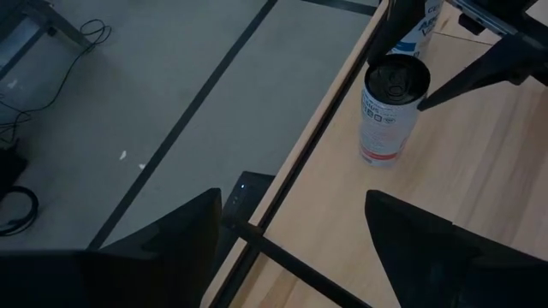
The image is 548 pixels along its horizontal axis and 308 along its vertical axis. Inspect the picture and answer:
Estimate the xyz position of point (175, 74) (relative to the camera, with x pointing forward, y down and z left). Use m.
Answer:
(1.818, -0.540, 0.658)

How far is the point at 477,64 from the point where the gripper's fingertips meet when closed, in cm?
19.5

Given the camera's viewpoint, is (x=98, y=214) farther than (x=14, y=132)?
No

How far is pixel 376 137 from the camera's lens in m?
0.294

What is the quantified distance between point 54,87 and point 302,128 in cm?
196.8

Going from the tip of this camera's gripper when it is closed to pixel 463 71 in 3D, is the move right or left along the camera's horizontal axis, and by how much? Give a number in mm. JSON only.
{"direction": "right", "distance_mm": 137}

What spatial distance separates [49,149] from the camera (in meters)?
1.836

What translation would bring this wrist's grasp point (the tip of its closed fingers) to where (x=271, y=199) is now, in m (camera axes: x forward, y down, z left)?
(0.307, 0.045, 0.017)

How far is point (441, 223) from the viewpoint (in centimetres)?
7.7

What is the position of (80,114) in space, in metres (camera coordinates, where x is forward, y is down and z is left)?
(1.898, -0.295, 1.354)

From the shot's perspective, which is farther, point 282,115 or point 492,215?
point 282,115

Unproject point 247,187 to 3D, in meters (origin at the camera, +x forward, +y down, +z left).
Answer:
(0.838, 0.094, 0.087)

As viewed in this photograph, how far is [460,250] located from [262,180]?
0.771m

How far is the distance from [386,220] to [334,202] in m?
0.279

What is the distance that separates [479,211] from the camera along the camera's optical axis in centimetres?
36.2

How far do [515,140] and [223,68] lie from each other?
62.92 inches

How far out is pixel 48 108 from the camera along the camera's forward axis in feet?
6.573

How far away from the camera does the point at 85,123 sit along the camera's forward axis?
6.065 feet

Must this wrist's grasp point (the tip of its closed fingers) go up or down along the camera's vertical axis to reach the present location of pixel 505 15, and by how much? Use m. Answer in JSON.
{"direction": "up", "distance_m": 0.124}

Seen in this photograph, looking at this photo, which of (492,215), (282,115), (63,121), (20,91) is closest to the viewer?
(492,215)

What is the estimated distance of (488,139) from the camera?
351 mm

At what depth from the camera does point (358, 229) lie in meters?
0.346

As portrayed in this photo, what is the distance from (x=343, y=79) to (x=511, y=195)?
287mm

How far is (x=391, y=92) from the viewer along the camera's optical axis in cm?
24.0

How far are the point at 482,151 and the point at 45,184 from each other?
2.198 metres

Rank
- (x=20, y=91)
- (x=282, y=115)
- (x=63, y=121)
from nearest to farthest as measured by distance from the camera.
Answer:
(x=282, y=115) → (x=63, y=121) → (x=20, y=91)

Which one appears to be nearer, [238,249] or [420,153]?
[420,153]
